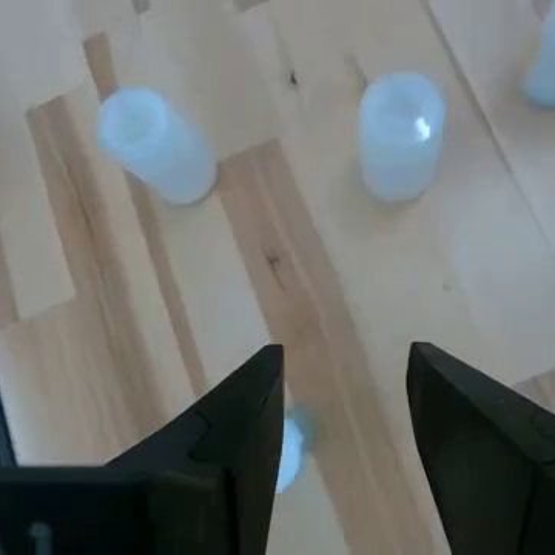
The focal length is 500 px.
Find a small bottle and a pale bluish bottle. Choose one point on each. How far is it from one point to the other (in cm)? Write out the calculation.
Small bottle: pixel (159, 145), depth ~ 20.0 cm
Pale bluish bottle: pixel (403, 107), depth ~ 18.3 cm
Offset in the image plane ~ 9.5 cm
Depth offset = 20.0 - 18.3 = 1.7 cm
Straight-line distance = sqrt(offset in the image plane**2 + depth offset**2) = sqrt(9.5**2 + 1.7**2) = 9.7 cm
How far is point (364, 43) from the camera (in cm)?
25.3
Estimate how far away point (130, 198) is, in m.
0.260
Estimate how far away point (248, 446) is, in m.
0.069
